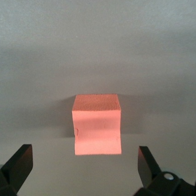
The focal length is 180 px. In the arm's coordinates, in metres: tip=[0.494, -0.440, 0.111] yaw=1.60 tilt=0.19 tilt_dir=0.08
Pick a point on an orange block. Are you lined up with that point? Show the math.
Orange block: pixel (97, 123)
Spot straight below the gripper: (87, 127)
Gap right in the picture ≈ 0.011 m
Gap up in the picture ≈ 0.005 m
Picture right, in the arm's axes = (cos(yaw), sin(yaw)) = (cos(1.60), sin(1.60)) = (-0.029, 1.000)
Picture up, in the arm's axes = (-sin(yaw), cos(yaw)) = (-1.000, -0.029)
Move = gap right × picture right + gap up × picture up = 0.011 × (-0.029, 1.000) + 0.005 × (-1.000, -0.029) = (-0.005, 0.011) m
New position = tip + move = (0.494, -0.440) + (-0.005, 0.011) = (0.489, -0.429) m
Distance to move = √((-0.005)² + 0.011²) = 0.012 m
Lined up (within 0.02 m)? 0.012 < 0.02, so yes
